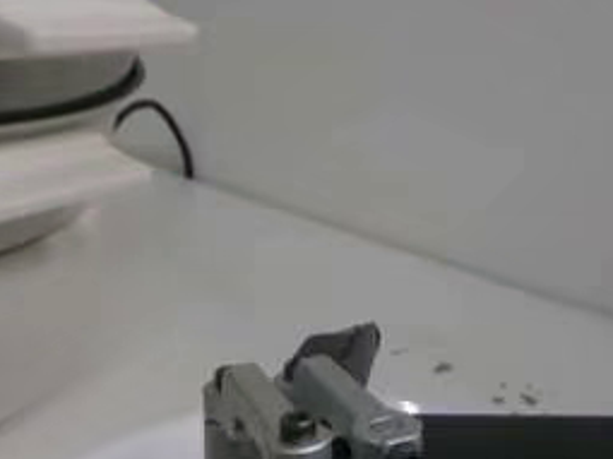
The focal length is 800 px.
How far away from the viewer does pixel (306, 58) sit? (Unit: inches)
It's about 25.2 in away.
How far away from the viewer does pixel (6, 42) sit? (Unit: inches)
It's about 10.7 in away.
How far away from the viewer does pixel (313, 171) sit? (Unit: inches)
It's about 26.1 in away.
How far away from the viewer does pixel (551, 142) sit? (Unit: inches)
It's about 22.2 in away.
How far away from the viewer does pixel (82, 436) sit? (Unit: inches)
It's about 15.6 in away.
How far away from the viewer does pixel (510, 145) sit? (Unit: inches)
It's about 22.8 in away.
